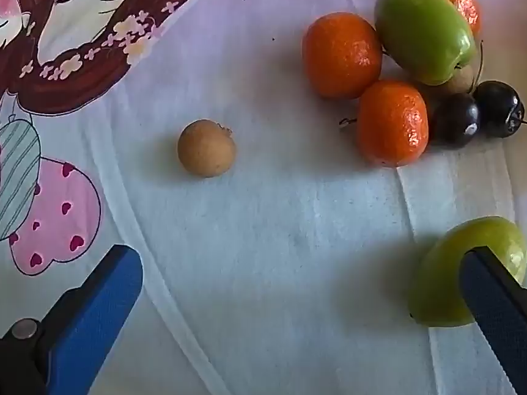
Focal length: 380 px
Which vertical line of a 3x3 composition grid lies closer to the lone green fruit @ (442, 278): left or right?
right
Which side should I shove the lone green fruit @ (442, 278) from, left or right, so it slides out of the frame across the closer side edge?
left
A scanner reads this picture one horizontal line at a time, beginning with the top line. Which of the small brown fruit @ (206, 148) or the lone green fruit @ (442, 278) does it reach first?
the small brown fruit
